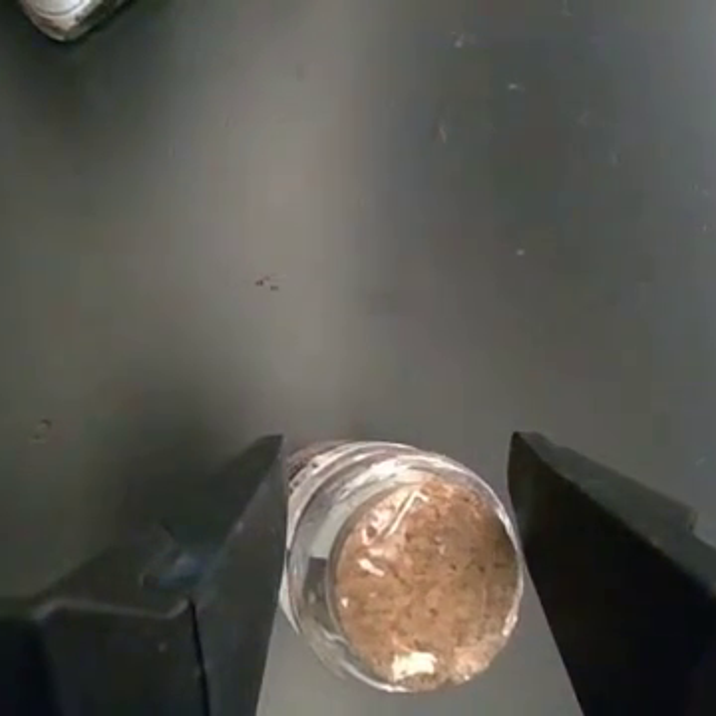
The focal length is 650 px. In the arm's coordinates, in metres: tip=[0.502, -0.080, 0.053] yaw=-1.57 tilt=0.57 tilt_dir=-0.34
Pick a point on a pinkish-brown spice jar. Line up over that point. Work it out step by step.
Pinkish-brown spice jar: at (398, 577)
Spot straight below the gripper: (394, 469)
Offset right in the image ≈ -0.003 m
Offset up in the image ≈ -0.017 m
Image right, in the arm's axes = (cos(yaw), sin(yaw)) = (cos(-1.57), sin(-1.57)) = (0.001, -1.000)
Image up, in the arm's axes = (-sin(yaw), cos(yaw)) = (1.000, 0.001)
Move = offset right × image right + offset up × image up = -0.003 × (0.001, -1.000) + (-0.017) × (1.000, 0.001) = (-0.017, 0.003) m
New position = tip + move = (0.502, -0.080) + (-0.017, 0.003) = (0.485, -0.077) m
Length of the move = √((-0.017)² + 0.003²) = 0.017 m
Lined up before moving (within 0.02 m)? 0.017 < 0.02, so yes
